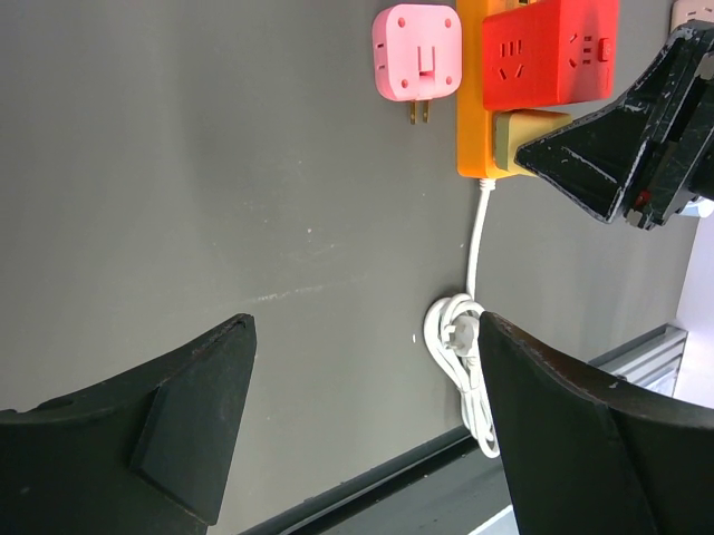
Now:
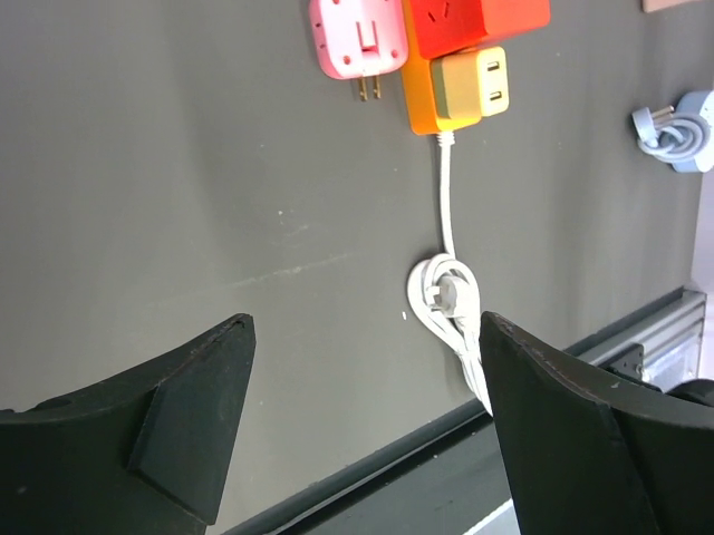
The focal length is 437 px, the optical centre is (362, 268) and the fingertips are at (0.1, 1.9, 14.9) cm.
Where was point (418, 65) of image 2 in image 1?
[477, 110]
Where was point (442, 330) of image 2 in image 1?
[451, 367]
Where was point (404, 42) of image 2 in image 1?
[458, 69]
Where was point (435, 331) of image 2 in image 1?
[444, 368]
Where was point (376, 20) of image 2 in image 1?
[436, 46]
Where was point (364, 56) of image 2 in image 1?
[420, 80]
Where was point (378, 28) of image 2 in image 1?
[437, 54]
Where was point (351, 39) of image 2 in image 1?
[411, 63]
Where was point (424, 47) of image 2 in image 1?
[488, 98]
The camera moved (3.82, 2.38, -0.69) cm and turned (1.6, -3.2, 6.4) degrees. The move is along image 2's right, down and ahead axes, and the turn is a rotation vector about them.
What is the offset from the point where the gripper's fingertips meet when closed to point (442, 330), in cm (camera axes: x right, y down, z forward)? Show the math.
Match in image 1: (451, 367)
Lens distortion: small
Corrected for the turn = (451, 367) rotated by (-1.6, 3.2, -6.4) degrees = (489, 369)
Shift in x = 489 - 442 = 47 px
Pixels from centre = 489 - 362 = 127 px
Depth = (focal length × move right - pixels from centre × move ahead) / shift = (437 × 3.82 - 127 × (-0.69)) / 47 = (1669.34 - (-87.63)) / 47 = 1756.97 / 47 = 37.4 cm
Right of the camera = (x - centre x) × depth / focal length = (442 - 362) × 37.4 / 437 = 6.8 cm
Down from the camera = (y - centre y) × depth / focal length = (330 - 268) × 37.4 / 437 = 5.3 cm
From the fingertips = (right, down, depth) - fingertips = (6.8, 5.3, 37.4) - (0.1, 1.9, 14.9) = (6.7, 3.4, 22.5) cm
Between the fingers? no
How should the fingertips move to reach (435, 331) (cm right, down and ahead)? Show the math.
Match in image 1: (444, 368)
Lens distortion: small
Corrected for the turn = (444, 368) rotated by (-1.6, 3.2, -6.4) degrees = (482, 371)
Shift in x = 482 - 435 = 47 px
Pixels from centre = 482 - 362 = 120 px
Depth = (focal length × move right - pixels from centre × move ahead) / shift = (437 × 3.82 - 120 × (-0.69)) / 47 = (1669.34 - (-82.8)) / 47 = 1752.14 / 47 = 37.3 cm
Right of the camera = (x - centre x) × depth / focal length = (435 - 362) × 37.3 / 437 = 6.2 cm
Down from the camera = (y - centre y) × depth / focal length = (331 - 268) × 37.3 / 437 = 5.4 cm
From the fingertips = (right, down, depth) - fingertips = (6.2, 5.4, 37.3) - (0.1, 1.9, 14.9) = (6.1, 3.5, 22.4) cm
Between the fingers? no
